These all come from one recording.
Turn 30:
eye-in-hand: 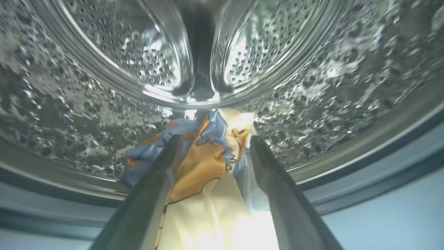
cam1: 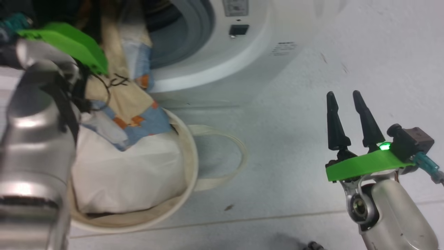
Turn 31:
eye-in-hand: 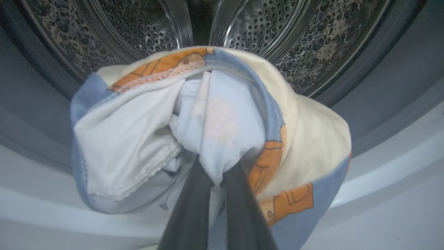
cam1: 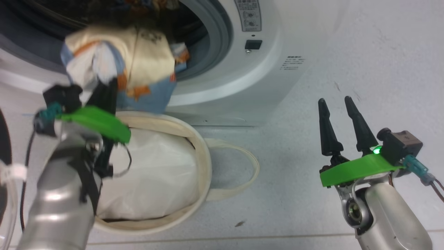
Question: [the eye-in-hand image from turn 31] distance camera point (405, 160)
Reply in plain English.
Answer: Roughly 0.16 meters from the viewpoint.

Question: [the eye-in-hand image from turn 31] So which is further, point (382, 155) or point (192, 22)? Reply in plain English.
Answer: Looks like point (192, 22).

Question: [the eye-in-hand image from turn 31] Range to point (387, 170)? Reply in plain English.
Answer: Estimated at 0.17 meters.

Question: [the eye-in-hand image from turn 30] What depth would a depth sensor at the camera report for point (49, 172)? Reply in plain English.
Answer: 0.13 meters.

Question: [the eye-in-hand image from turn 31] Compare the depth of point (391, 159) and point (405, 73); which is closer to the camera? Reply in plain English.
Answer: The closer one is point (405, 73).

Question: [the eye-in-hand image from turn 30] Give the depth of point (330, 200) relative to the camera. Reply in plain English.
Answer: That's 0.12 meters.

